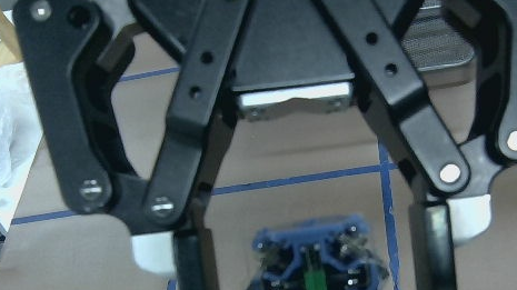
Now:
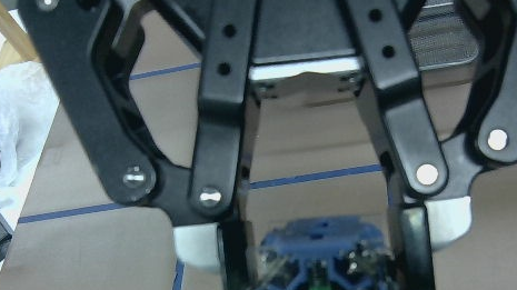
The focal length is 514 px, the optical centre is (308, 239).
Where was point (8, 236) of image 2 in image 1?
[1, 237]
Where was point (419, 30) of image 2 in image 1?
[415, 32]
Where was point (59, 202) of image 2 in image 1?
[53, 203]
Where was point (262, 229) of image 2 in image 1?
[258, 230]
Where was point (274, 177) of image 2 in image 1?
[268, 178]
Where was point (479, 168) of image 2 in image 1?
moved
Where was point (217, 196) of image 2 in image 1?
moved
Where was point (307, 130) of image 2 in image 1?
[302, 131]
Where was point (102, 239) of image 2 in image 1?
[96, 240]
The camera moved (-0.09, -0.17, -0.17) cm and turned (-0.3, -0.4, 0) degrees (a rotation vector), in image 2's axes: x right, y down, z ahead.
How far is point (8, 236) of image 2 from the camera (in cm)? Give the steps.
Same point in image 1: (1, 237)
Lens distortion: small
Corrected for the turn = (1, 237) rotated by (0.3, 0.4, 0) degrees = (6, 234)
Parallax in x = 6 - 8 = -2 px, too small to triangulate
Depth by eye ~ 70.6 cm
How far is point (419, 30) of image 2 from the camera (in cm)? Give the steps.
Same point in image 1: (415, 32)
Lens distortion: small
Corrected for the turn = (415, 32) rotated by (0.3, 0.4, 0) degrees = (419, 29)
Parallax in y = 29 - 30 = -1 px, too small to triangulate
Depth by eye ~ 65.3 cm
